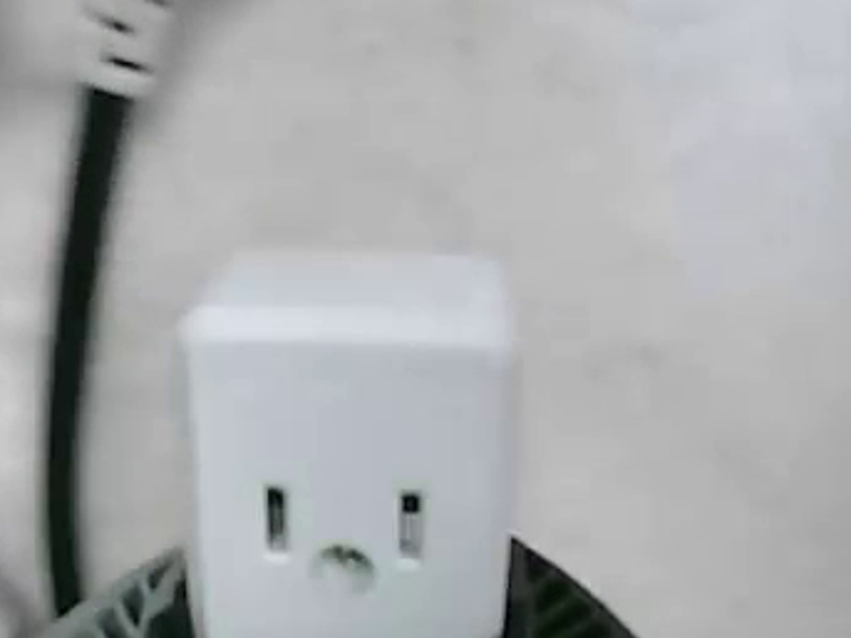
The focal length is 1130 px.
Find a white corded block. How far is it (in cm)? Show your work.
Pixel: (348, 378)
Edges: (194, 528), (509, 528)
Size in pixels = 509 - 194 = 315 px
Physical size ~ 3.0 cm
Distance = focal length * physical size / size in pixels = 1130 * 3.0 / 315 = 10.8 cm
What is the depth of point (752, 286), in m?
0.124
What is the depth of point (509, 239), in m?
0.121
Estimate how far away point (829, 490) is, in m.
0.134
